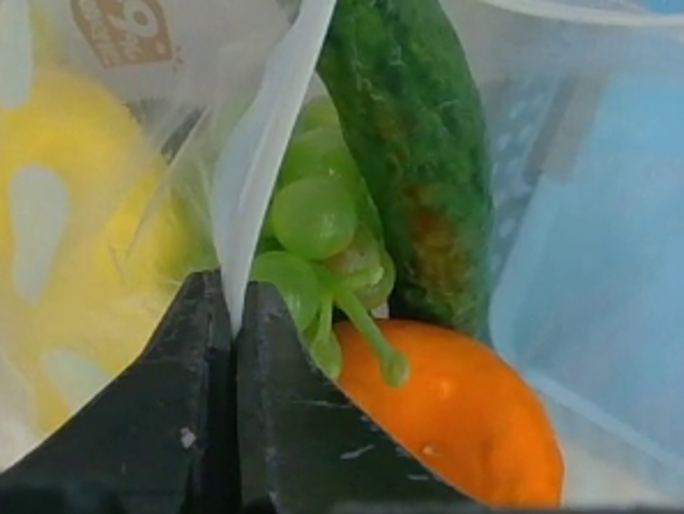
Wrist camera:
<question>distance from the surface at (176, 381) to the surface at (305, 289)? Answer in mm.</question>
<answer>around 114 mm</answer>
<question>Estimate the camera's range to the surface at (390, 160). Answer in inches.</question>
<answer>around 7.9 in</answer>
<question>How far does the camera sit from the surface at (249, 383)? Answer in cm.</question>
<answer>around 10.2 cm</answer>
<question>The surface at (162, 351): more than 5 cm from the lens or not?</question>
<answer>yes</answer>
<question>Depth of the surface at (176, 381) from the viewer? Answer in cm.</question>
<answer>around 10.1 cm</answer>
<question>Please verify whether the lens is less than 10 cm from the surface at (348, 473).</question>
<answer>yes</answer>
